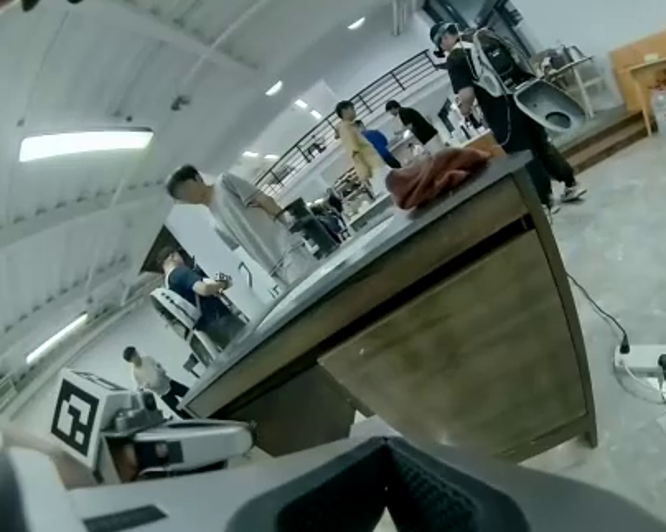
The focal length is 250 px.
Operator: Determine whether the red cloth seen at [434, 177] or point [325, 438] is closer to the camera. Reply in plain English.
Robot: The red cloth seen at [434, 177] is the nearer one.
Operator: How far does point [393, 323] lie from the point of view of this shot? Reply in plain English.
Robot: Roughly 13.5 inches from the viewpoint.
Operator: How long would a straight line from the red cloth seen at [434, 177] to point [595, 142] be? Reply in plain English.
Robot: Around 123.7 inches.
